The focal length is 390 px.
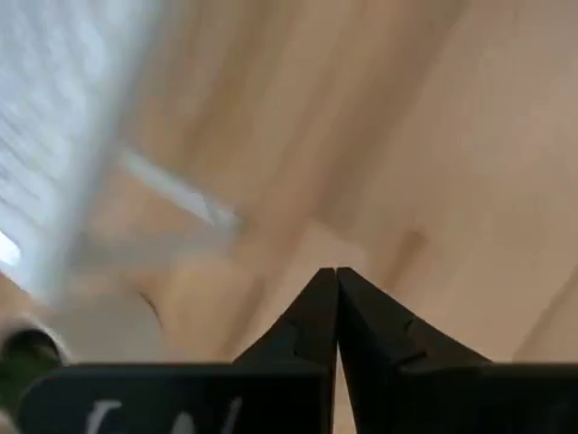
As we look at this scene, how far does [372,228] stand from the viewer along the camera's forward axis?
9.00 inches

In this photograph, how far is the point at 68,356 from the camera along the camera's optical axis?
0.217 m

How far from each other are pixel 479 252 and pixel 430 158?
58 millimetres

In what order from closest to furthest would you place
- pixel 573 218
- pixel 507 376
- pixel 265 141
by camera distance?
pixel 507 376 < pixel 573 218 < pixel 265 141

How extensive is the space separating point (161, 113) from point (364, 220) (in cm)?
15.5

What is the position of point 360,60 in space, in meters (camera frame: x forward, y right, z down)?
(0.223, 0.041, -0.089)

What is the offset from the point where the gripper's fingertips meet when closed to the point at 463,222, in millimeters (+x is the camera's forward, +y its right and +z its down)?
(103, 82, -17)

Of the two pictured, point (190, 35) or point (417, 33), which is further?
point (190, 35)

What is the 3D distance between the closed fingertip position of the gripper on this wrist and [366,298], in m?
0.026

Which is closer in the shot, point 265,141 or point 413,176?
point 413,176

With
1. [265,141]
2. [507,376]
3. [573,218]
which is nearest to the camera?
[507,376]

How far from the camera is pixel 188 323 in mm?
276

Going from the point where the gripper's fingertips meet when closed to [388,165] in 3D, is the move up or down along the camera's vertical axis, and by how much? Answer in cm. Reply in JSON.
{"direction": "up", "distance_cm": 5.0}

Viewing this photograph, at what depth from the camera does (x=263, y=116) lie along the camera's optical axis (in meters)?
0.245

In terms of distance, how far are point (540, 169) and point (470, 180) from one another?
3.4cm

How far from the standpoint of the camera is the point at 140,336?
259 mm

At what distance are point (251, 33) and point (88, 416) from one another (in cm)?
24.6

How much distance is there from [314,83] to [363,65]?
3.0cm

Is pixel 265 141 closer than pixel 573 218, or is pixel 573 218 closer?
pixel 573 218

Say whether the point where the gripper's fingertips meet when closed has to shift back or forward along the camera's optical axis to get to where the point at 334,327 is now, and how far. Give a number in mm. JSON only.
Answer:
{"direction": "back", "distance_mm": 37}

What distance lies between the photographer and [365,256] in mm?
231

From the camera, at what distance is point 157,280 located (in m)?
0.282

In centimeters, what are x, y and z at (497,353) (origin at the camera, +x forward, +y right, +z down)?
(21.1, 11.7, 7.6)

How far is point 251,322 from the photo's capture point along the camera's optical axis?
26.0 centimetres

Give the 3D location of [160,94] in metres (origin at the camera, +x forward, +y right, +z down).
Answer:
(0.268, -0.087, -0.083)

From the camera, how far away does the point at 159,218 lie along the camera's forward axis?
27.7cm

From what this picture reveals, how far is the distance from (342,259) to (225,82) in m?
0.135
